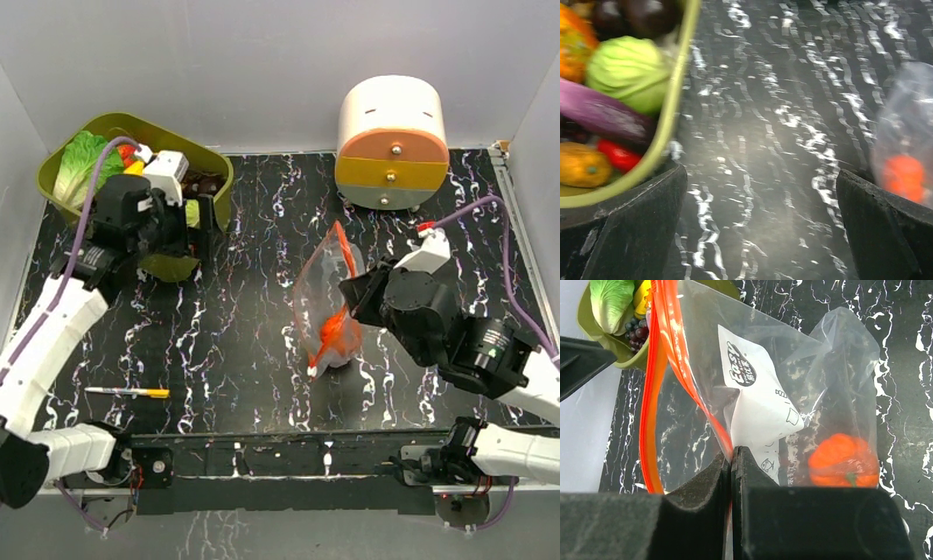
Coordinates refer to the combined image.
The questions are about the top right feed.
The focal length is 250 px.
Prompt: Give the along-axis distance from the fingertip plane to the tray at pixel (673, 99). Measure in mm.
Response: about 89 millimetres

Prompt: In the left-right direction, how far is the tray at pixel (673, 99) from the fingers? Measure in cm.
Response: left: 7.8 centimetres

